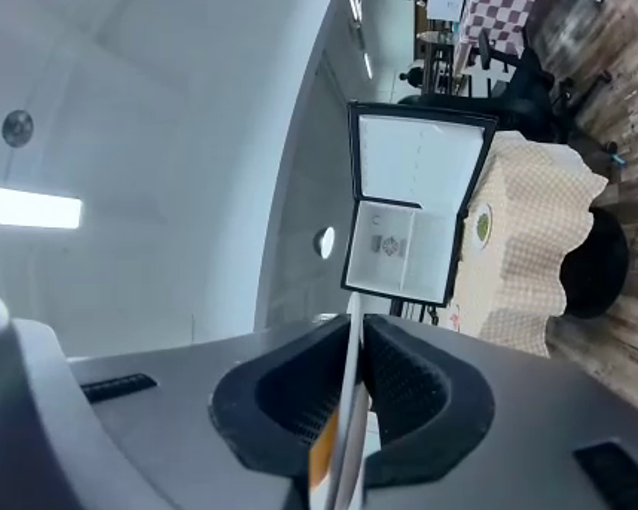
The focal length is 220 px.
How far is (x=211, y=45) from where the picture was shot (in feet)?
6.809

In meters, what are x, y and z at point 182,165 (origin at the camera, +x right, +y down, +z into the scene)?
(-1.659, -0.980, 2.375)

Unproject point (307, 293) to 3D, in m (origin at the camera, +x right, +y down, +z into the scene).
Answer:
(-0.297, 0.949, 5.604)

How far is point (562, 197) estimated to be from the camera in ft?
1.269

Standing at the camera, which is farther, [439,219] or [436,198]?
[439,219]

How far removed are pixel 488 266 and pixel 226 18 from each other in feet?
12.968

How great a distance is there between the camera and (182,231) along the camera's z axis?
2.454m

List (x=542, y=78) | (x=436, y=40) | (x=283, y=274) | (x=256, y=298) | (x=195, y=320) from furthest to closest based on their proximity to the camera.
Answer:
(x=283, y=274)
(x=195, y=320)
(x=256, y=298)
(x=436, y=40)
(x=542, y=78)

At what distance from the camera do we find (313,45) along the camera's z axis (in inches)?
65.94

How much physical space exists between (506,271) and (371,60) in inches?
232.84

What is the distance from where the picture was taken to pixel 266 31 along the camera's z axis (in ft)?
6.130

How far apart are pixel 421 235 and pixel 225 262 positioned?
6.203ft

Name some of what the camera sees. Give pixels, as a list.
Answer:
- plate [350,385]

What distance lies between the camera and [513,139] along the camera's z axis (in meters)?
0.559

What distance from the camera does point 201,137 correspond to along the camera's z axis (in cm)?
226.0

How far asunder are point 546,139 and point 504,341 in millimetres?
916

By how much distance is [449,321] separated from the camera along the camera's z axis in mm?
858
